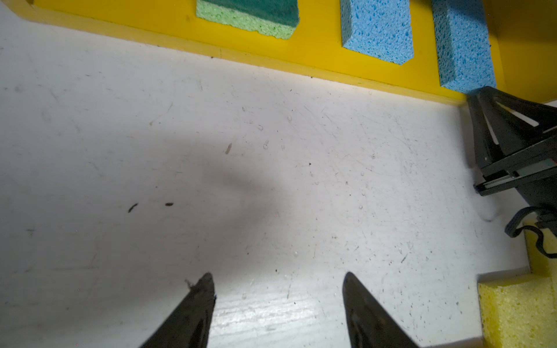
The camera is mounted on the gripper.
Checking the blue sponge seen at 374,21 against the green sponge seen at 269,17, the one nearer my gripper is the green sponge.
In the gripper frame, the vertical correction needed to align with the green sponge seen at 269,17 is 11.5 cm up.
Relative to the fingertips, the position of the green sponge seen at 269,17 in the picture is higher.
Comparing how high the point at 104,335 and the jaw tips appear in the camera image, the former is lower.
